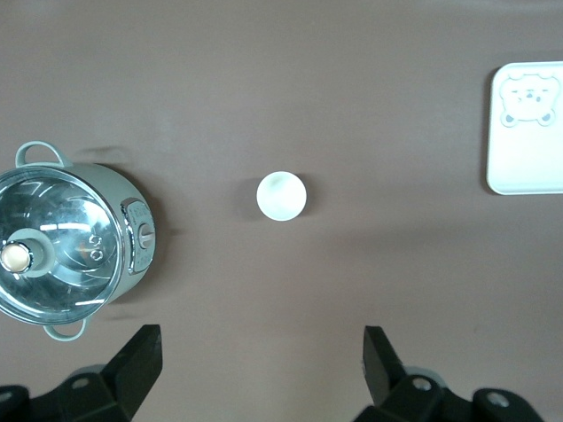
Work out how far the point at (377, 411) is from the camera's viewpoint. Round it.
9 cm
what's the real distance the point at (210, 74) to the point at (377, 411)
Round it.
61 cm
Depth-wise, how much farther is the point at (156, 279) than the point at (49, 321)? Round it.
12 cm
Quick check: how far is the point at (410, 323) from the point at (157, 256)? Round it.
49 cm
